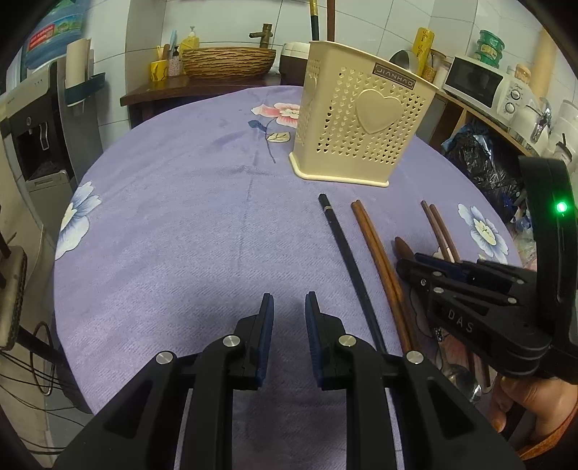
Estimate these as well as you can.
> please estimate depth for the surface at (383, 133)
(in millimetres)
208 millimetres.
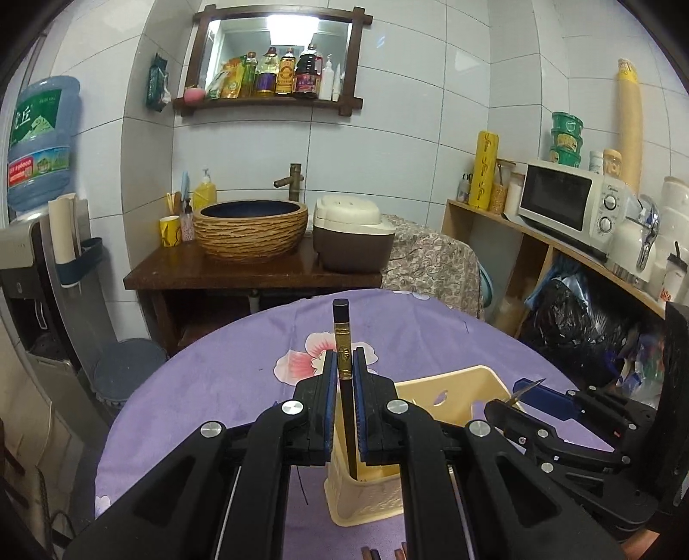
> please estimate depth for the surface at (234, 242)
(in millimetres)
661 millimetres.
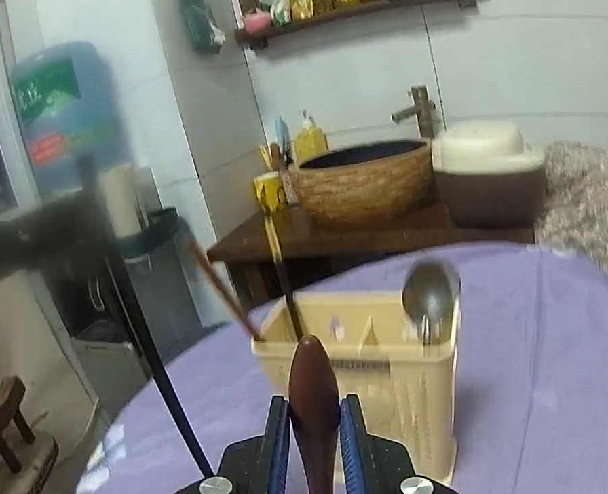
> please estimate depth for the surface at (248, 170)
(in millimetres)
1289 millimetres.
